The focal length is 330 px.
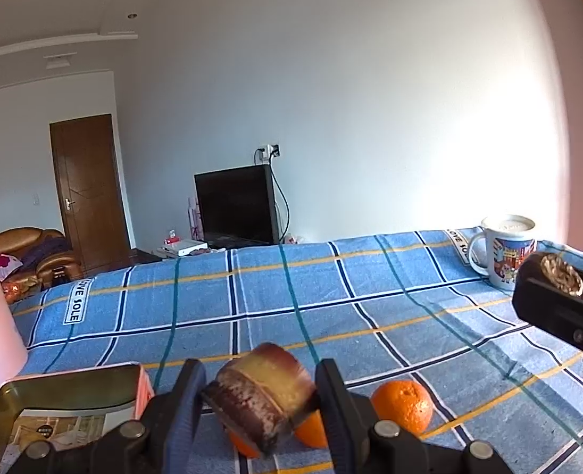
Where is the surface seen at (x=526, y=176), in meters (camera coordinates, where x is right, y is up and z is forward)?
(0.871, 0.256, 0.961)

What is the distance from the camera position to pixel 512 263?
1.301 ft

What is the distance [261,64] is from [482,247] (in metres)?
1.687

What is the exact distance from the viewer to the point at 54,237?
2.918m

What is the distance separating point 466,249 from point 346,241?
216 mm

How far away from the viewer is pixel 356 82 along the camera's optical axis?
1.354 meters

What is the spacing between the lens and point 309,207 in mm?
1745

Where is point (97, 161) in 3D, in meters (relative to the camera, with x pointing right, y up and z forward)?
(-2.537, 1.097, 3.724)

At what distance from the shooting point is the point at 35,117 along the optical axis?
117.53 inches

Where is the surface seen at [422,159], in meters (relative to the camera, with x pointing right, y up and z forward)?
(0.540, 0.331, 1.249)

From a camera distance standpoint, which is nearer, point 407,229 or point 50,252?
point 407,229

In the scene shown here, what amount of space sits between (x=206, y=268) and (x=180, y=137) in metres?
2.495

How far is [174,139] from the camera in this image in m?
2.704

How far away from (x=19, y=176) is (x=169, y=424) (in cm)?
440.5

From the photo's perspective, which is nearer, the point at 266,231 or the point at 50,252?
the point at 266,231

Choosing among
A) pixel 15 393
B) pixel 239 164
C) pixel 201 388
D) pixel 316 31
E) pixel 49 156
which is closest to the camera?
pixel 201 388

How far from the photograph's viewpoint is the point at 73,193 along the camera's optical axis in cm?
350.7

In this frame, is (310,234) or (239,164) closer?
(310,234)

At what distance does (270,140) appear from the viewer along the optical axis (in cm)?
183.7

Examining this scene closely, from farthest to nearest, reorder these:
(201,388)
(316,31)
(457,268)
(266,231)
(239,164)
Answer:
(239,164) > (266,231) > (316,31) > (457,268) > (201,388)

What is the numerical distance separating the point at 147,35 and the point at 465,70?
3112 mm

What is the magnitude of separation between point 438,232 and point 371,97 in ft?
3.312

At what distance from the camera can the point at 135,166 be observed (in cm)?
354.4
